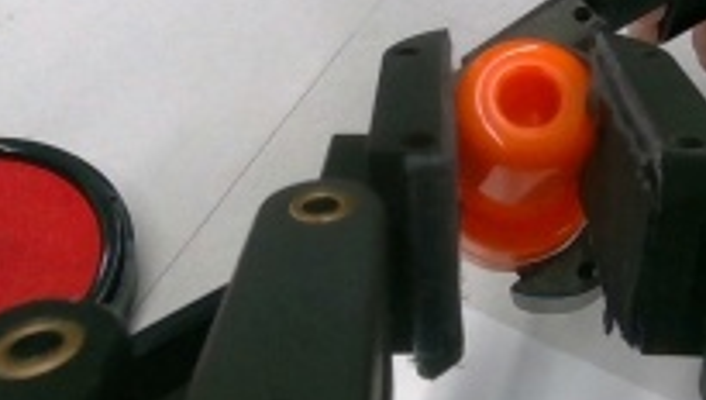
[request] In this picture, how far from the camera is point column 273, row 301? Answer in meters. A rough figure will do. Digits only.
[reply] 0.06
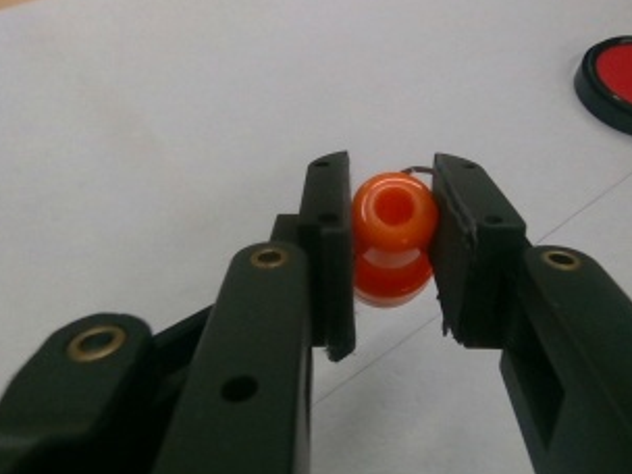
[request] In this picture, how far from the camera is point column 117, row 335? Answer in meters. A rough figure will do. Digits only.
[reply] 0.07
